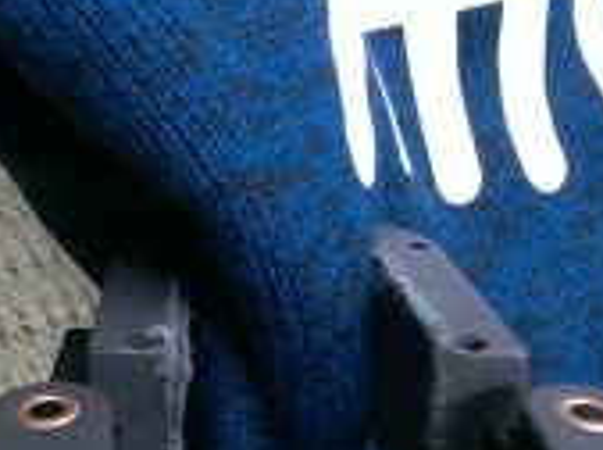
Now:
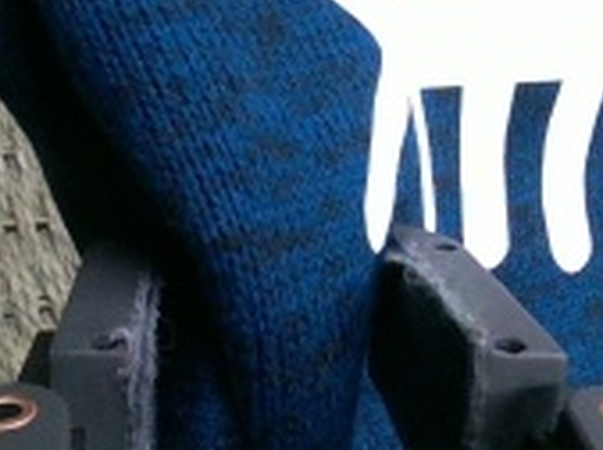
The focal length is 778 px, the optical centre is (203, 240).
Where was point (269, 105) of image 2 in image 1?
moved
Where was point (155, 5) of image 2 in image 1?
moved
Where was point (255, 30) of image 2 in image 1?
moved
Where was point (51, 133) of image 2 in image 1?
on the gripper
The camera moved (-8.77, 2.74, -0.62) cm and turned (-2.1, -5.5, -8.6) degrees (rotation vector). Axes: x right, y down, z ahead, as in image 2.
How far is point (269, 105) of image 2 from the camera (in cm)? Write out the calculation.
Match in image 1: it moved, so can't triangulate
Depth by eye ≈ 8.5 cm
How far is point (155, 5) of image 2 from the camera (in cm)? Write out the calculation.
Match in image 1: it moved, so can't triangulate
Depth by eye ≈ 8.1 cm
